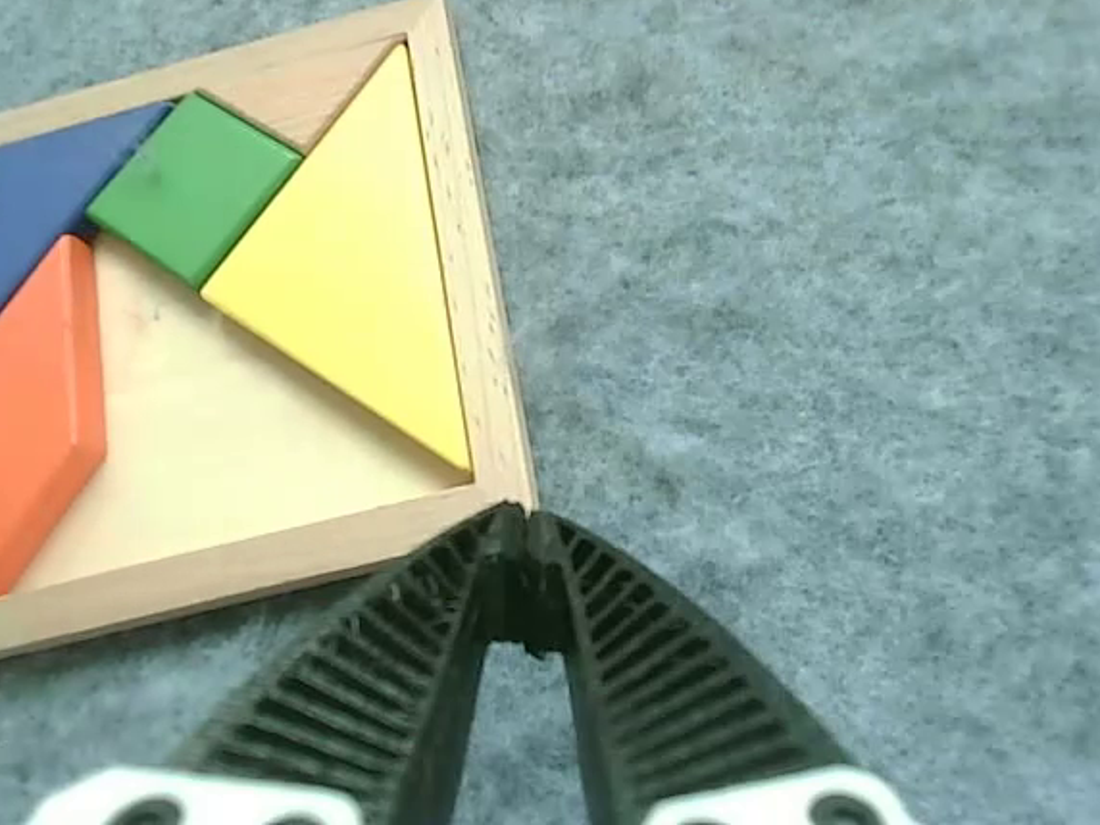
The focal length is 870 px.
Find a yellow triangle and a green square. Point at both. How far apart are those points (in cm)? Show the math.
Yellow triangle: pixel (333, 277), depth ≈ 16.8 cm
Green square: pixel (204, 172), depth ≈ 18.0 cm
Difference across the image ≈ 3.8 cm
Depth difference = 18.0 - 16.8 = 1.2 cm
Straight-line distance = √(difference across the image² + depth difference²) = √(3.8² + 1.2²) = 4.0 cm
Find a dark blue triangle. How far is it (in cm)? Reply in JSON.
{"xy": [37, 185], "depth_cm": 18.7}
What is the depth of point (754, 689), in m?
0.088
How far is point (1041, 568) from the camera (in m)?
0.141
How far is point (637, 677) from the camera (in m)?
0.091
